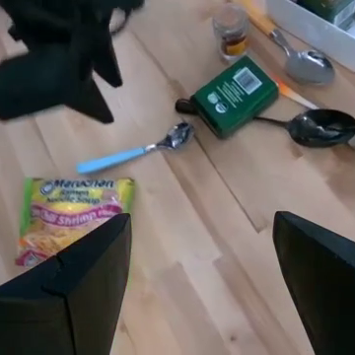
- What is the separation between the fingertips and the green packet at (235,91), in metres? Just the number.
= 0.271
